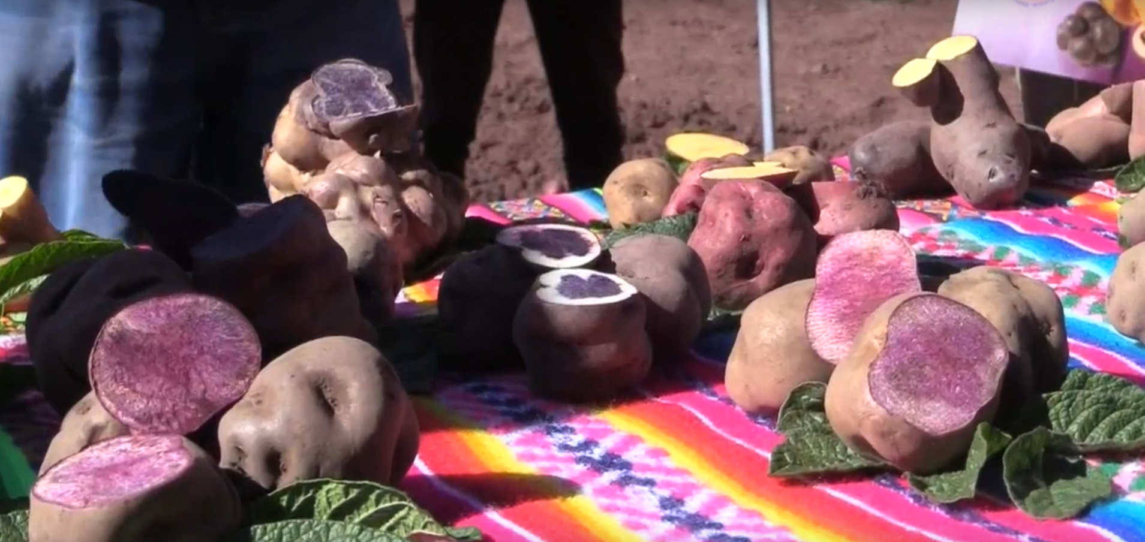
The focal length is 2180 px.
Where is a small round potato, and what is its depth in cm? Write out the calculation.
Pixel: (638, 191)
Endpoints: (608, 217), (667, 165)
Size in the image = sqrt((667 - 608)^2 + (217 - 165)^2) = 79 px
Real size: about 4.7 cm
Depth = focal length * real size / size in the image = 2180 * 4.7 / 79 = 129.7 cm
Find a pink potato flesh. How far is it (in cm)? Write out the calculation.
Pixel: (173, 363)
Endpoints: (93, 383), (258, 340)
Size in the image = sqrt((258 - 93)^2 + (383 - 340)^2) = 171 px
Real size: about 7.0 cm
Depth = focal length * real size / size in the image = 2180 * 7.0 / 171 = 89.2 cm
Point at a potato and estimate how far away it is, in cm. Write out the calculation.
Pixel: (322, 418)
Endpoints: (219, 432), (411, 405)
Size in the image = sqrt((411 - 219)^2 + (432 - 405)^2) = 194 px
Real size: about 7.7 cm
Depth = focal length * real size / size in the image = 2180 * 7.7 / 194 = 86.5 cm
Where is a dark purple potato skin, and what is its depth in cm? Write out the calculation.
Pixel: (87, 315)
Endpoints: (36, 379), (148, 250)
Size in the image = sqrt((148 - 36)^2 + (379 - 250)^2) = 171 px
Real size: about 7.4 cm
Depth = focal length * real size / size in the image = 2180 * 7.4 / 171 = 94.3 cm
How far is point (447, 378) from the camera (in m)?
1.066
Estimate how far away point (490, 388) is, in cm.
105.1
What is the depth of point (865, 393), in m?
0.902
